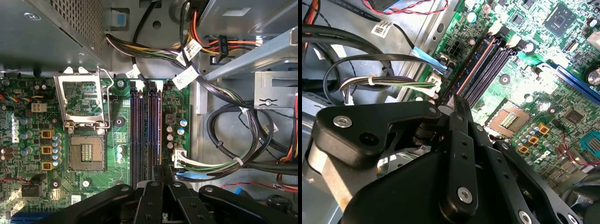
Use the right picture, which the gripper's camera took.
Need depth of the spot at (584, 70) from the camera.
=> Depth: 19.7 centimetres.
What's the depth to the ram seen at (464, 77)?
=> Somewhere near 16.9 centimetres.
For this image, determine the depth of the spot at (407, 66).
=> Maybe 20.1 centimetres.
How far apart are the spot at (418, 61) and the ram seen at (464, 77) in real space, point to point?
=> roughly 4.4 centimetres
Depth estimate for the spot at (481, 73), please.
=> 19.0 centimetres or so.
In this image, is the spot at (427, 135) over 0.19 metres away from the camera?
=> no
